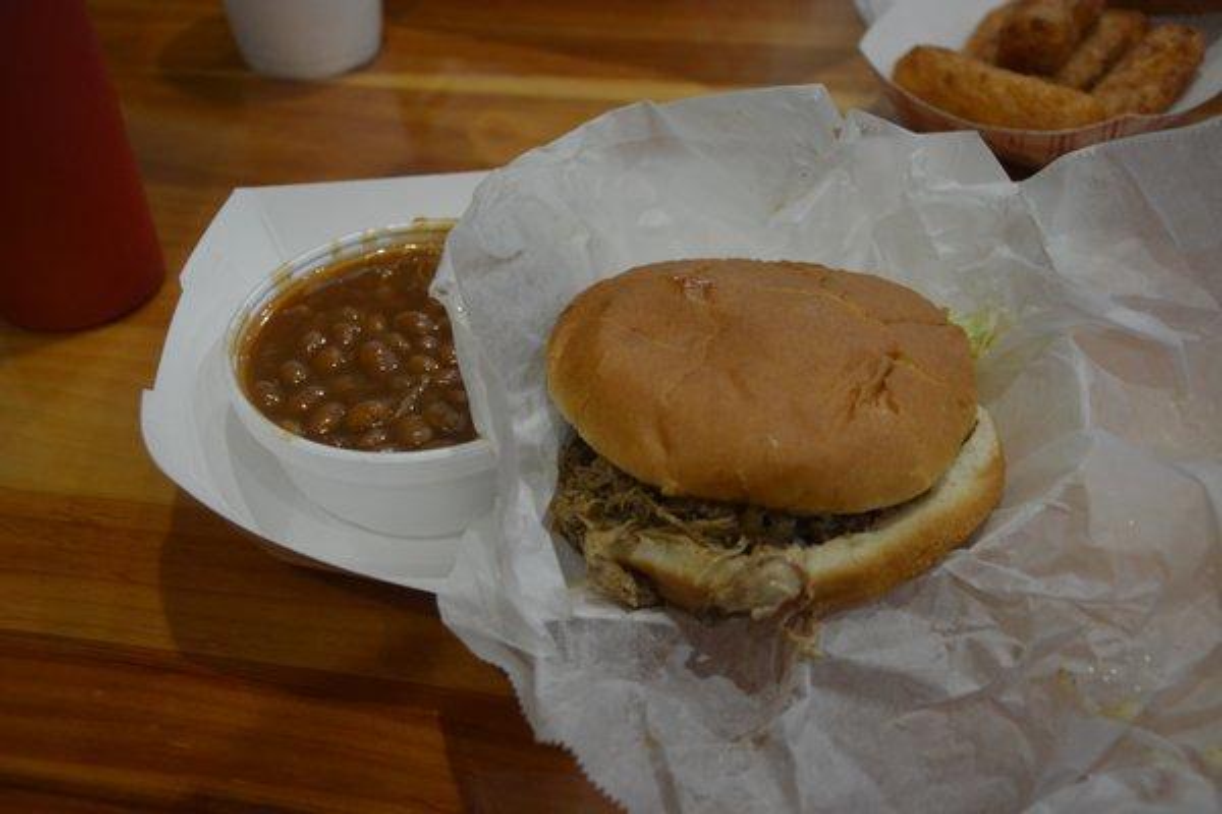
Using depth, how far is the bottom bun at (807,566) from the shredded pork at (681,538)? Tell me briefly. -> 0.031 metres or so.
is the bottom bun at (807,566) further away than 0.3 metres from cam -> Yes
Let me know the depth of the white bowl at (353,471). Answer in a sentence. -> It's roughly 0.434 metres from the lens.
Need to know the nearer one: the shredded pork at (681,538) or the mozzarella stick at (992,92). Answer in a sentence. -> The shredded pork is the nearer one.
